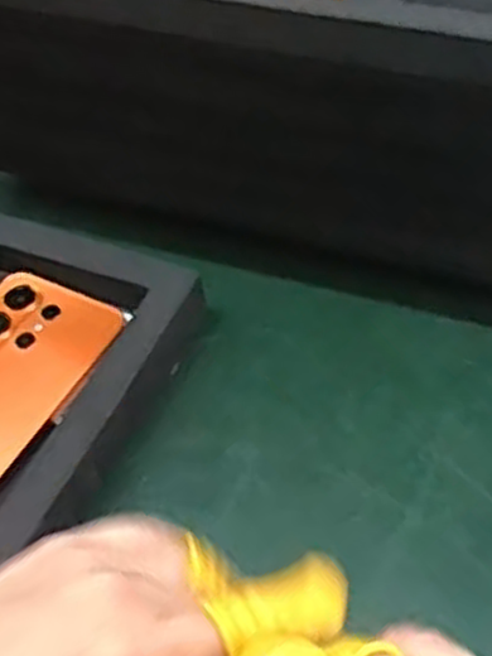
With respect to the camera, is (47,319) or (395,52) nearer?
(395,52)

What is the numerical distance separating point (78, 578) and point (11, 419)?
0.568 feet

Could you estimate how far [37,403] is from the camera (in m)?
0.447

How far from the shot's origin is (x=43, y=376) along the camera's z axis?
45.9cm

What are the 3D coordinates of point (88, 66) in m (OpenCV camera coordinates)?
(-0.078, -0.130, 0.441)

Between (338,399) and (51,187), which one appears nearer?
(338,399)

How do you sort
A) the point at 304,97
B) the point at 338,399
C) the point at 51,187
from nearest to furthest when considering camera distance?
the point at 304,97 < the point at 338,399 < the point at 51,187

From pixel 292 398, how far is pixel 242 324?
0.184 feet

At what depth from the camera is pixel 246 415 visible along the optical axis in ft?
1.493

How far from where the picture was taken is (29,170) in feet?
1.819

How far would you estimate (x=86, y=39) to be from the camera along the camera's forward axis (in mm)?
419

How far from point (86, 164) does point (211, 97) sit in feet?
0.406

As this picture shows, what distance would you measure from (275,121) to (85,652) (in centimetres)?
25.6

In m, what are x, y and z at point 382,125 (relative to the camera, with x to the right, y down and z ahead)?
(0.062, -0.091, 0.400)

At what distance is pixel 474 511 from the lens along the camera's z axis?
412 millimetres

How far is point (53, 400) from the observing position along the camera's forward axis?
1.465ft

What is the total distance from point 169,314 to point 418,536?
15.7 cm

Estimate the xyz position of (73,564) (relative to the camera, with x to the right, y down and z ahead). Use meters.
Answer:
(-0.051, 0.069, 0.288)

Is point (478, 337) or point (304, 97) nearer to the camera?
point (304, 97)

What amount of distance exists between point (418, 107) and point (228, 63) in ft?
0.293

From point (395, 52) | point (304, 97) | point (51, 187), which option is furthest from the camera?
point (51, 187)

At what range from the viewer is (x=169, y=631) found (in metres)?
0.269

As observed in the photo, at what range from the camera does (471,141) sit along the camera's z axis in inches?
15.30
